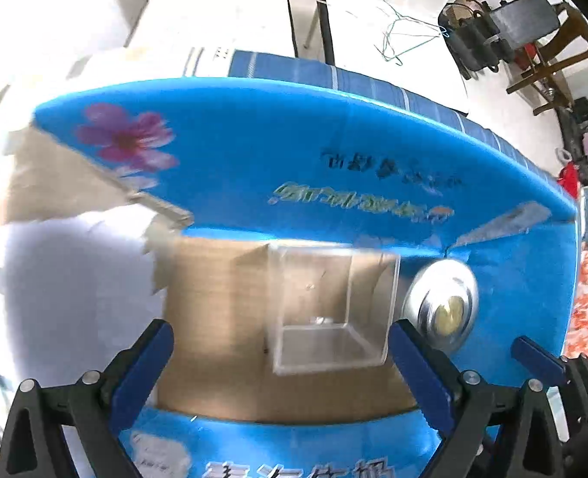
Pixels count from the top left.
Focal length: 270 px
Of the pair the round steel can located at (x=441, y=304) and the brown box floor located at (x=213, y=318), the one farther out is the brown box floor.
Relative to the camera, the blue box located at (x=259, y=175) sits at a depth of 0.122 meters.
From the viewpoint of this photo, point (x=356, y=394) is 0.196 meters away.
Point (x=111, y=272) appears at a camera distance of 0.132 meters.
When point (x=226, y=277) and point (x=327, y=38) are compared by camera distance, the farther is point (x=327, y=38).
Point (x=149, y=409) sits 0.155 meters from the camera.
In camera coordinates, point (x=110, y=90) has a depth of 0.068 meters.
